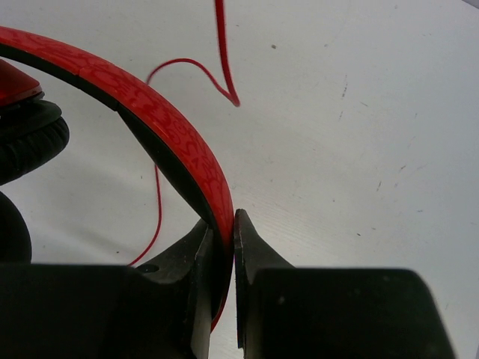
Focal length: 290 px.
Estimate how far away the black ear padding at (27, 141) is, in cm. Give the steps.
Real span ~ 2.3 cm
Opposite edges: (14, 110), (38, 166)
Span in pixels = sqrt((38 - 14)**2 + (166 - 110)**2) = 61 px
Distance = focal length * real span / span in pixels = 290 * 2.3 / 61 = 10.9 cm
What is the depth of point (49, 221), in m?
0.324
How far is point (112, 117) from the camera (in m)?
0.350
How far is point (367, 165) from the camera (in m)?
0.380
